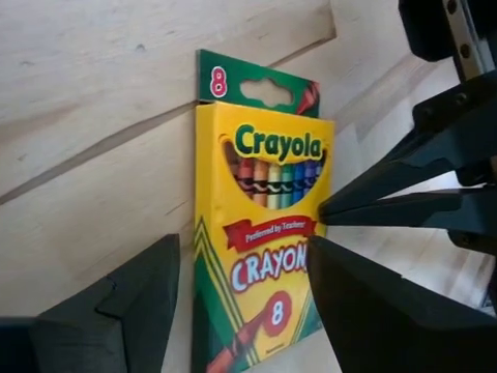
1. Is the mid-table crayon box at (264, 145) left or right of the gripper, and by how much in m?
Right 0.009 m.
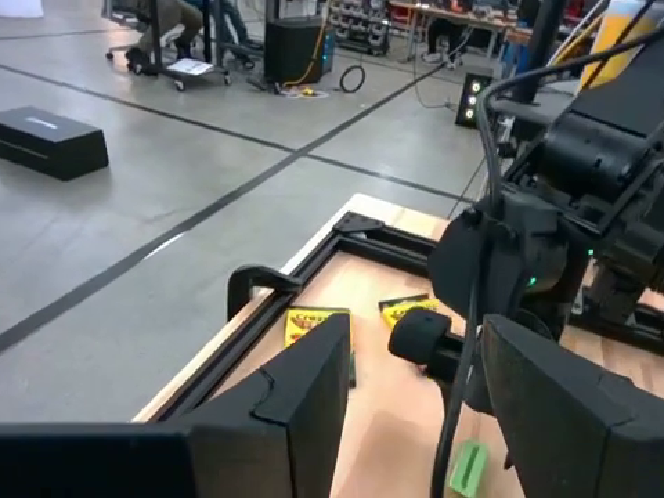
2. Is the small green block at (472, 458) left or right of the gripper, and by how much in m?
Right 0.071 m.
